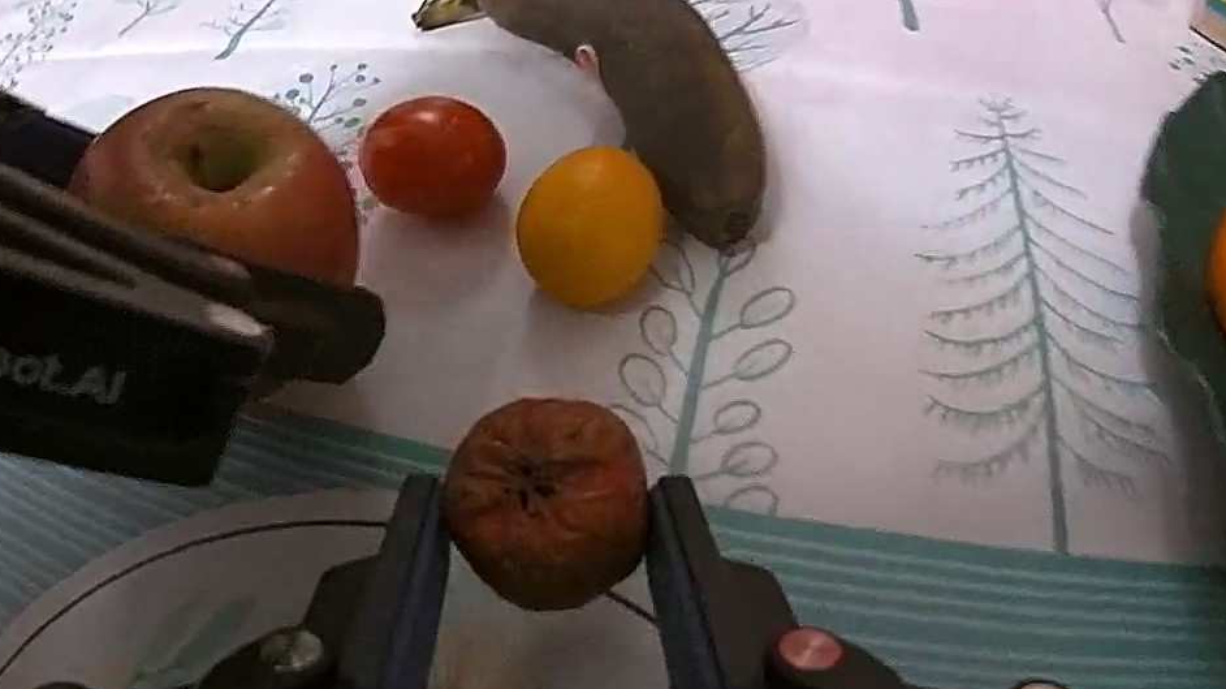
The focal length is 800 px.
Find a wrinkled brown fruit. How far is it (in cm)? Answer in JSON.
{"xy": [544, 524], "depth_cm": 10.3}
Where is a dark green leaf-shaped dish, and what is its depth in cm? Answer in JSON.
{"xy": [1194, 177], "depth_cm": 15.4}
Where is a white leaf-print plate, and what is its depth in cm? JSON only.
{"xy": [232, 565], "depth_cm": 14.5}
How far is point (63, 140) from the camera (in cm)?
14.9
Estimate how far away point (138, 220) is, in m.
0.12
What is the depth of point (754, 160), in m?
0.17
